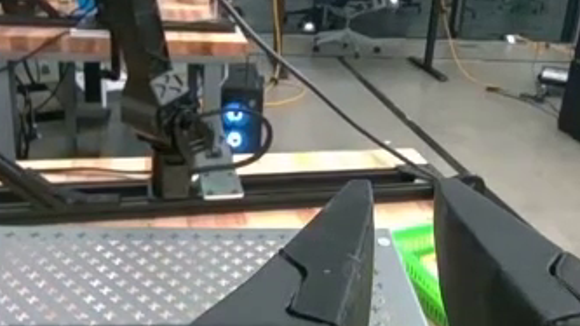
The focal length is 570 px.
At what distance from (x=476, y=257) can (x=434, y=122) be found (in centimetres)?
365.7

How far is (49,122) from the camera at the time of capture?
2.90 metres

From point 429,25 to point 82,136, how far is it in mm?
3222

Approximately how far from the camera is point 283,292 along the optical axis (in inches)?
2.62

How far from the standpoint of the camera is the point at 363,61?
4914mm

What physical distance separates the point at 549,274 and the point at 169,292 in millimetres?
533

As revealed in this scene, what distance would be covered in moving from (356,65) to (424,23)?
0.97 meters

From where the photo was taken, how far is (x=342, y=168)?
863mm

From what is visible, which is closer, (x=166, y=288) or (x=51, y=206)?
(x=166, y=288)

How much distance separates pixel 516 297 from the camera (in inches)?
2.61

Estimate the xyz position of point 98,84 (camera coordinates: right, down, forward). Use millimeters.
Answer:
(-956, -404, 2983)

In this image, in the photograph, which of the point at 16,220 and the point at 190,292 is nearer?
the point at 190,292

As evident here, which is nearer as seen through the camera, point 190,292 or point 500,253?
point 500,253

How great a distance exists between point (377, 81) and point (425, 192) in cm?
372.0

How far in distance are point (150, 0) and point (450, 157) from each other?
8.929ft

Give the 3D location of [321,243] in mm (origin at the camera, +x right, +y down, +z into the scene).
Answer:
(5, 11, 79)

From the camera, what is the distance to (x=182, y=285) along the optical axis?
581 millimetres

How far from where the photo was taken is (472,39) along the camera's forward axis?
5.22 metres

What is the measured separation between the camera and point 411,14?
522.1 centimetres

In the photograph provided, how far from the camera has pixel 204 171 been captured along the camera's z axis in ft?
2.54

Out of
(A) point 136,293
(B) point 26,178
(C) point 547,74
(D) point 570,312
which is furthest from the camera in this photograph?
(C) point 547,74

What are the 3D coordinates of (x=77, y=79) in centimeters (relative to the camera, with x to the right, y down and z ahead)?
(-105.3, -42.7, 296.8)

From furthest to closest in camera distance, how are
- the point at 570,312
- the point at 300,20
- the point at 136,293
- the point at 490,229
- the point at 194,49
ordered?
the point at 300,20
the point at 194,49
the point at 136,293
the point at 490,229
the point at 570,312
